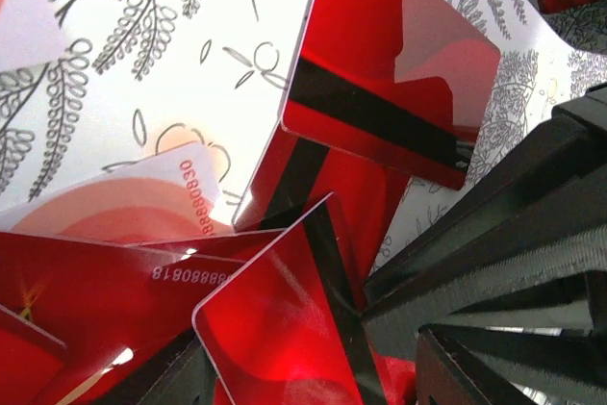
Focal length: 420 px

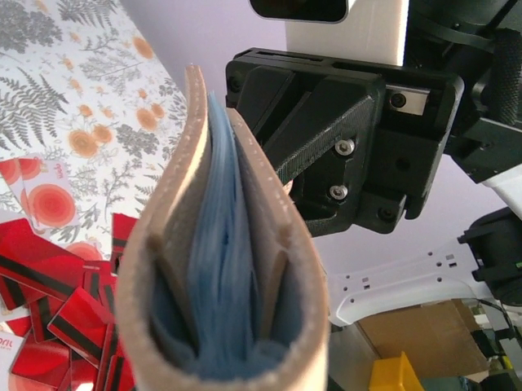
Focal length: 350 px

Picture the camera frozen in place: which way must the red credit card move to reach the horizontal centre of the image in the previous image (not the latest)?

left

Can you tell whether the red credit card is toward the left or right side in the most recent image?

left

